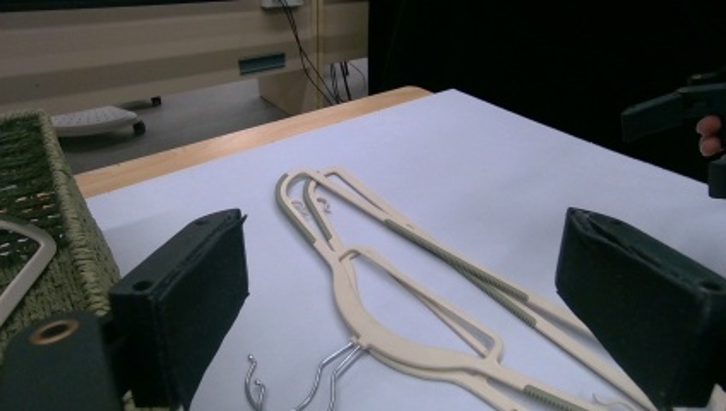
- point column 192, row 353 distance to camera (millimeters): 71
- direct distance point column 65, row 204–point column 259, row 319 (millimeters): 147
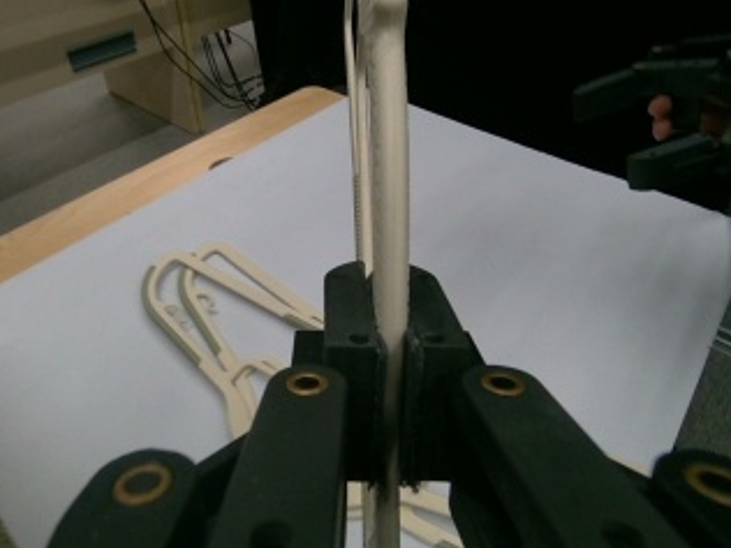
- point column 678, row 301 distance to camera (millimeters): 451
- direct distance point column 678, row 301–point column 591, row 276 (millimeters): 71
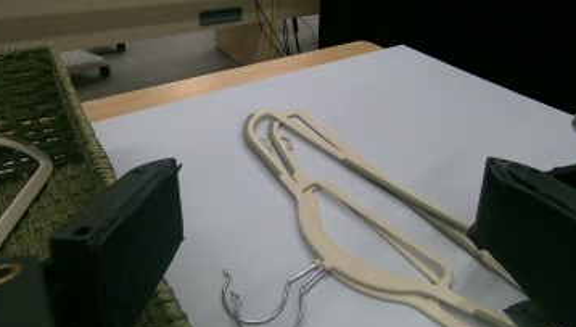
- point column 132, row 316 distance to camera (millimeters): 73
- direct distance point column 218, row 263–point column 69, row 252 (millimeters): 228
